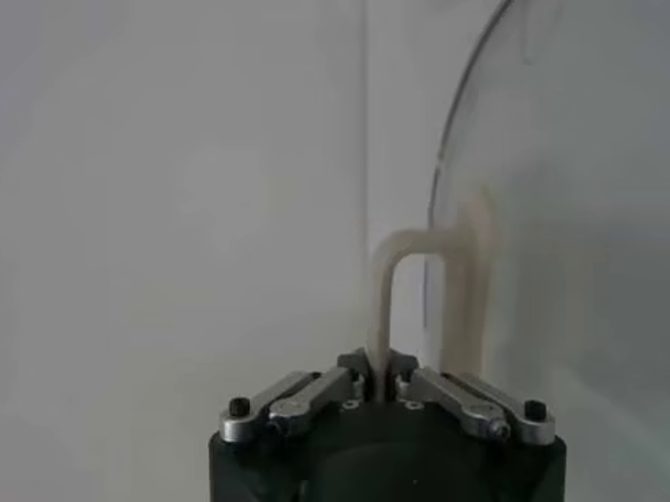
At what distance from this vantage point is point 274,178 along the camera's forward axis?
1.770ft

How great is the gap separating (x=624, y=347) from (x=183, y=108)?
1.583 ft

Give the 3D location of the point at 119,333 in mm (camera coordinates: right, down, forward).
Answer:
(-267, 102, 562)

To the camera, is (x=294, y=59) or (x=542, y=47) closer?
(x=542, y=47)

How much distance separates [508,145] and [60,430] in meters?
0.634

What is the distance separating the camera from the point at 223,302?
569 mm

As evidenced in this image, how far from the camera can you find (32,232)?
1.707 ft

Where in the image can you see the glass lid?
[621,206]

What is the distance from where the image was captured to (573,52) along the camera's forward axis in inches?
7.28

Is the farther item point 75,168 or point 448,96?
point 75,168

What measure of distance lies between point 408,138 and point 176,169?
27.8cm

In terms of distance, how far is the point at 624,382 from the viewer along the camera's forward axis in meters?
0.166

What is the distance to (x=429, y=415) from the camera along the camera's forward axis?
16.0cm

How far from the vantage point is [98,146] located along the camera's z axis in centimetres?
50.6

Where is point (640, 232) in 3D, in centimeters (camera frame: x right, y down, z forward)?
(10.9, -0.7, 15.6)

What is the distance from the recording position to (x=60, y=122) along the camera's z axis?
495mm

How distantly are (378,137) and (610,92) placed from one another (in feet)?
1.118

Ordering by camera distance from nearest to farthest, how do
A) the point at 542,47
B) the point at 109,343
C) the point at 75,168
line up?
the point at 542,47
the point at 75,168
the point at 109,343
